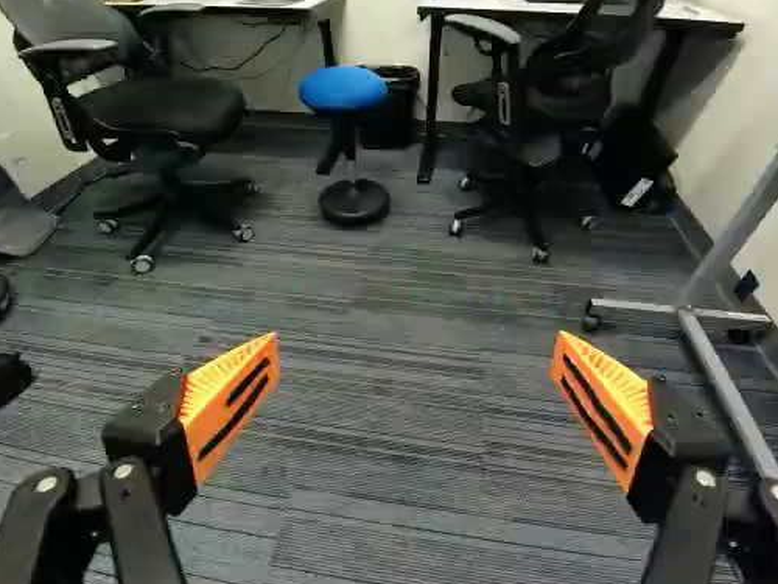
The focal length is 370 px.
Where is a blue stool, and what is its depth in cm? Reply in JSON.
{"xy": [338, 94], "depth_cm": 127.2}
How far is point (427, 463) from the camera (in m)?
0.929
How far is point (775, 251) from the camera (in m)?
1.158
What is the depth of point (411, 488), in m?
0.888
